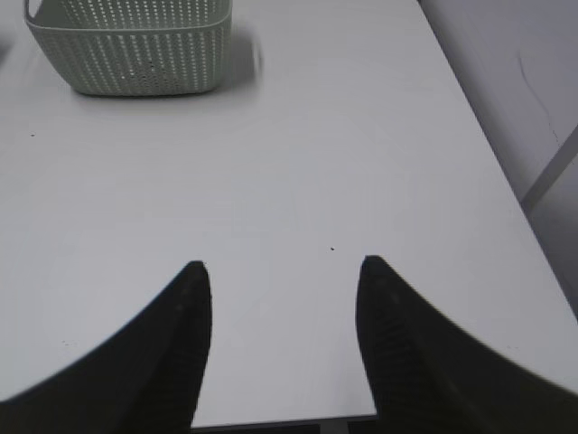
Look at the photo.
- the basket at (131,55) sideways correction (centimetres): 15.0 left
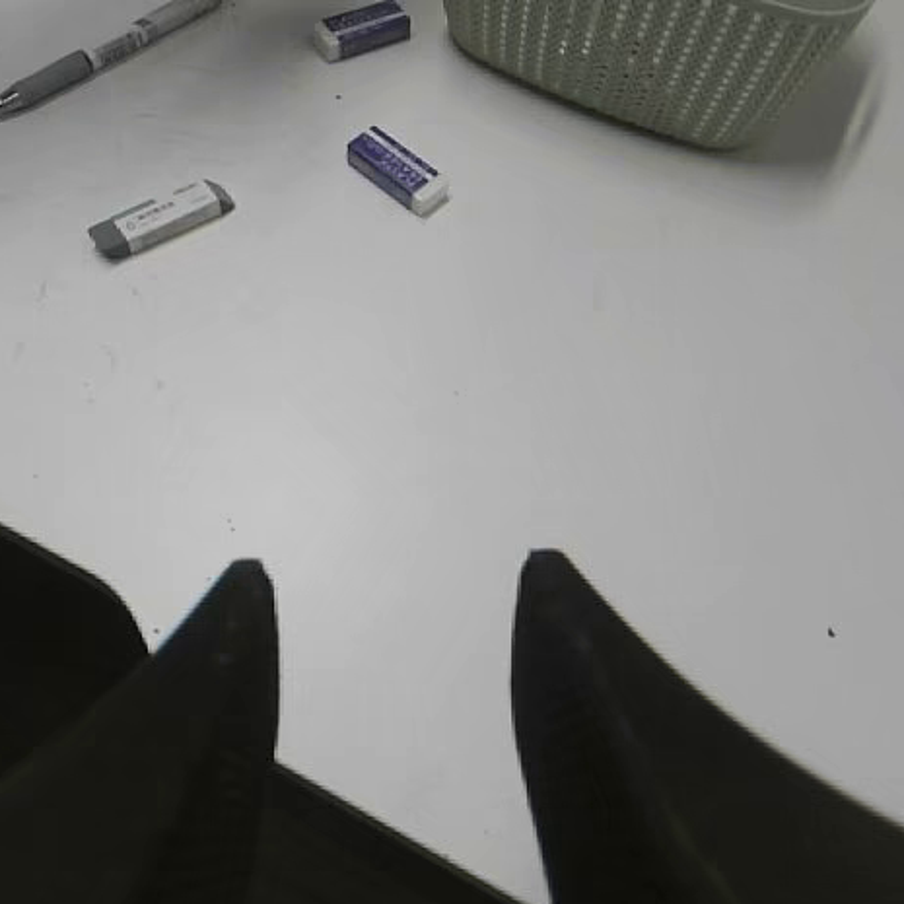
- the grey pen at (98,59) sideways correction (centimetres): 13.9 left
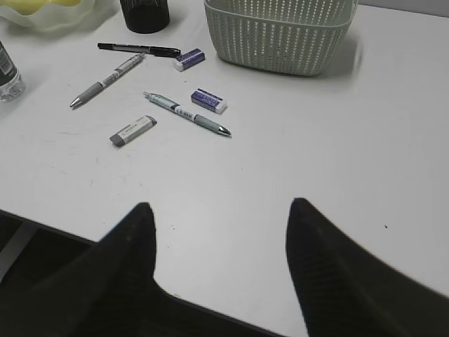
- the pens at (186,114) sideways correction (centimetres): 4.2 left
